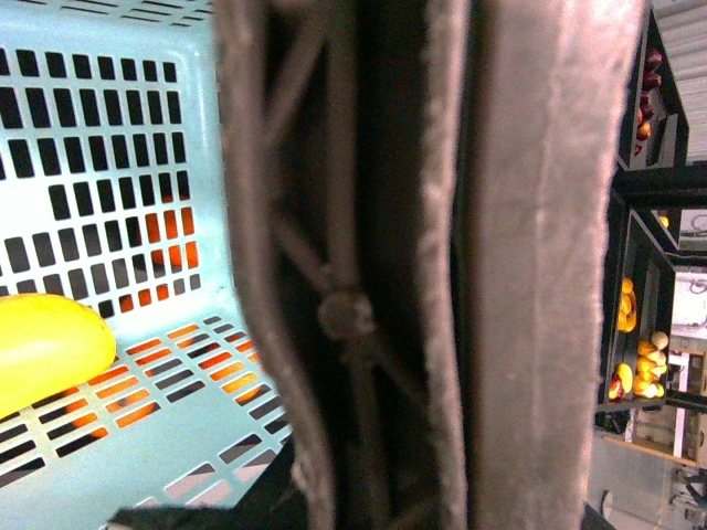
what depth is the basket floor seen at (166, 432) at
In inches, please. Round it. 10 inches or so.
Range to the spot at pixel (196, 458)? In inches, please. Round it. Somewhere near 9 inches.
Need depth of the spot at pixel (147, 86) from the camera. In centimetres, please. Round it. I'd say 28 centimetres.
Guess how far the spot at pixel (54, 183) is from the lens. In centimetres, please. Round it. Around 26 centimetres.
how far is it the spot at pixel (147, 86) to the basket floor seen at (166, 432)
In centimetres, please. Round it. 21 centimetres
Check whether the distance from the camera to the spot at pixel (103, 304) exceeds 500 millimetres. No
